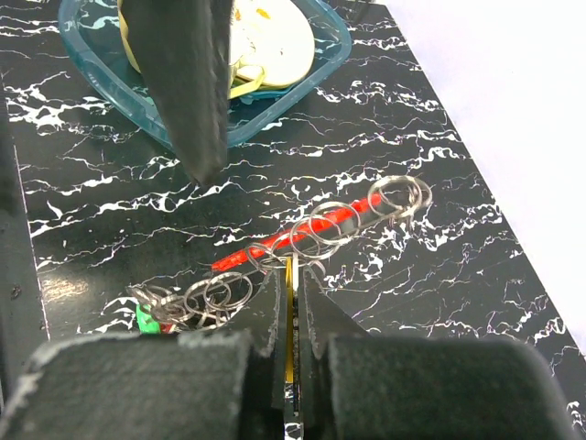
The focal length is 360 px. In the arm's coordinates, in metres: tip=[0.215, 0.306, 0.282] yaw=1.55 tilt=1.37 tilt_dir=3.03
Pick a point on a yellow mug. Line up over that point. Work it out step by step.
Yellow mug: pixel (247, 87)
Spot straight below the gripper: (199, 355)
Offset right in the picture: about 0.013 m
Offset up in the picture: about 0.315 m
Picture right, in the arm's axes = (cos(yaw), sin(yaw)) = (cos(1.55), sin(1.55)) = (0.021, 1.000)
Picture up, in the arm's axes = (-sin(yaw), cos(yaw)) = (-1.000, 0.021)
Move = offset right * picture right + offset up * picture up = 0.013 * (0.021, 1.000) + 0.315 * (-1.000, 0.021) = (-0.315, 0.020) m
Goal = tip + move = (0.215, 0.306) + (-0.315, 0.020) = (-0.100, 0.326) m
Length of the move = sqrt((-0.315)^2 + 0.020^2) = 0.316 m
Lined up to begin with (within 0.02 m)? 0.316 >= 0.02, so no
